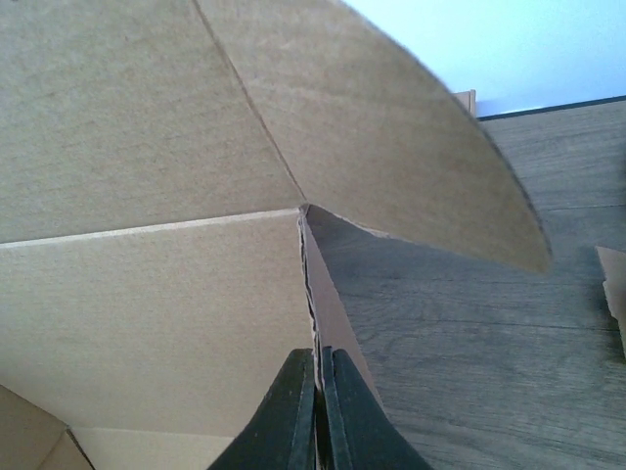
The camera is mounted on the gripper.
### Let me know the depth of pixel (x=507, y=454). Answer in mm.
The camera is 238 mm from pixel (x=507, y=454).

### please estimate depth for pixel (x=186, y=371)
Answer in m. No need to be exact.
The camera is 0.18 m from pixel (x=186, y=371).

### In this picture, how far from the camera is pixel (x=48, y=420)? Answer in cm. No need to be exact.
I'd say 27 cm.

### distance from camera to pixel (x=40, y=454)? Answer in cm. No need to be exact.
Pixel (x=40, y=454) sits about 26 cm away.

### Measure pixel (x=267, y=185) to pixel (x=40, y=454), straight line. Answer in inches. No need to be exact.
It's about 12 in.

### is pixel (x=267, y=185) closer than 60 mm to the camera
no

